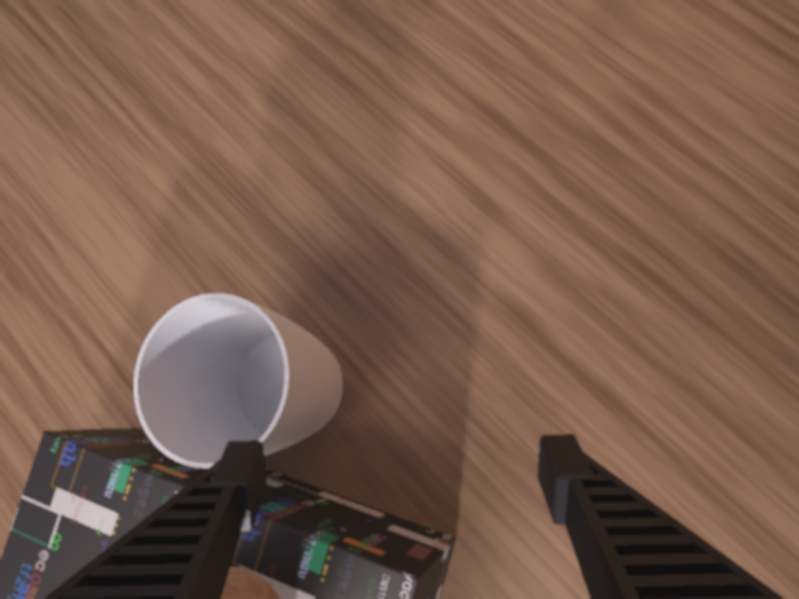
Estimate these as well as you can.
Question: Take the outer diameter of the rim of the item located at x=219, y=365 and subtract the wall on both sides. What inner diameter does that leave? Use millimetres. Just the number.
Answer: 47

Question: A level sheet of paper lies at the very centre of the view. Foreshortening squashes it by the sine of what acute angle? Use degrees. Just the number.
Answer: 72

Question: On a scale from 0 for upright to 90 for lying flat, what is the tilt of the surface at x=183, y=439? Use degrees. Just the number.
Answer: 2

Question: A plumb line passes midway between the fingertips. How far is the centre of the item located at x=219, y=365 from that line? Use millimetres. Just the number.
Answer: 65

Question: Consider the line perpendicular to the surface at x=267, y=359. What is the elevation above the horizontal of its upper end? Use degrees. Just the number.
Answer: 90

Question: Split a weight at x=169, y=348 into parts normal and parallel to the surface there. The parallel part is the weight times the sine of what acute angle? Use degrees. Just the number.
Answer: 88

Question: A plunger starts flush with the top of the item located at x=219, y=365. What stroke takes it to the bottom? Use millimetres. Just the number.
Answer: 51

